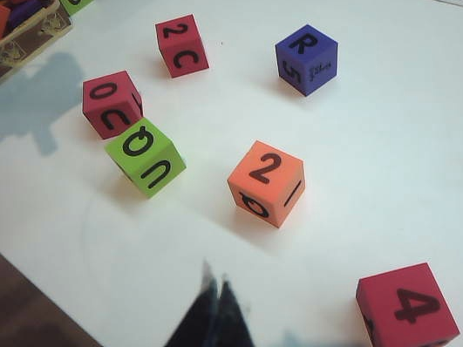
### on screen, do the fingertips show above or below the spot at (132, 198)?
below

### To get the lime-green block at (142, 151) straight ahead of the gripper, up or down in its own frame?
down

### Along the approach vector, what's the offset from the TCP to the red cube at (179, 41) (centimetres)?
~40.6 centimetres

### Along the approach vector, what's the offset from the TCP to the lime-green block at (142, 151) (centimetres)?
~25.9 centimetres

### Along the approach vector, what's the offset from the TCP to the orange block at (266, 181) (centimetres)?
~21.4 centimetres

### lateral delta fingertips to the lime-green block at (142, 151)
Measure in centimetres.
left by 10.7 centimetres

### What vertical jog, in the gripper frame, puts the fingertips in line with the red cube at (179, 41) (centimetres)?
down by 7.2 centimetres

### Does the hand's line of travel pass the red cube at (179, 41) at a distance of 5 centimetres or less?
no

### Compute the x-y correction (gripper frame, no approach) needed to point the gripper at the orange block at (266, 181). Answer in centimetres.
right by 1.4 centimetres and down by 13.4 centimetres

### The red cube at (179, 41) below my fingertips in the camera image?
no

